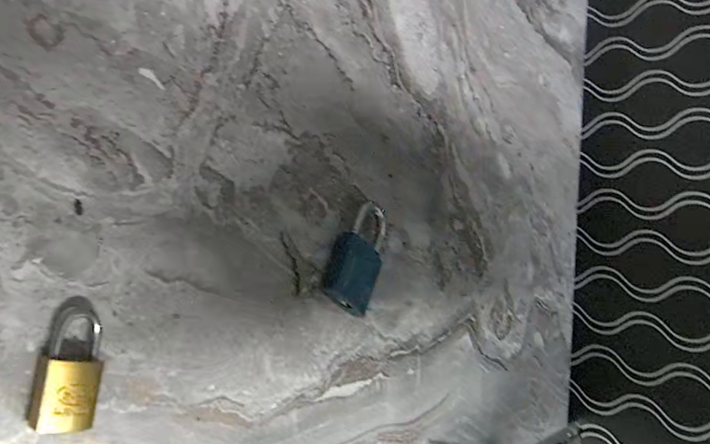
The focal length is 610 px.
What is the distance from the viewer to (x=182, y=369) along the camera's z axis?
272 millimetres

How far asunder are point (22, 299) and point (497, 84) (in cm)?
43.2

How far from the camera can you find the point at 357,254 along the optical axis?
361mm

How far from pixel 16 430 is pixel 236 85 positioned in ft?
0.553

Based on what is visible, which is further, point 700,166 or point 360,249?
point 700,166

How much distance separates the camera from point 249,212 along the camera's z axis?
301 millimetres

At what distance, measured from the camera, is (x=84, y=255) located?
0.225m

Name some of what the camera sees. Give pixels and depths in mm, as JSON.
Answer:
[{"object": "brass padlock", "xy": [66, 380], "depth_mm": 212}, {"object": "blue padlock", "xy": [353, 261], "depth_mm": 359}]

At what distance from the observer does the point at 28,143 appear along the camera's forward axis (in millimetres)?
201

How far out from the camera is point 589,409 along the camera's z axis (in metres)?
0.766

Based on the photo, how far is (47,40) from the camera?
0.204 metres

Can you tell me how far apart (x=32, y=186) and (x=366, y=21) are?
237 mm

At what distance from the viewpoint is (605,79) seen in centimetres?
77.0

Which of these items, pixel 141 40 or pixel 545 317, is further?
pixel 545 317

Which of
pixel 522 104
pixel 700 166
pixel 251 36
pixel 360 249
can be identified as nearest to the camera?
pixel 251 36

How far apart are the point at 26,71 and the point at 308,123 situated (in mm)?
165

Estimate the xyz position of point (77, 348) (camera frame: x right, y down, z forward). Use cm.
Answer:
(-10.9, 4.6, 22.6)

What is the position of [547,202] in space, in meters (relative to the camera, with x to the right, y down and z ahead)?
(0.179, -0.023, 0.652)
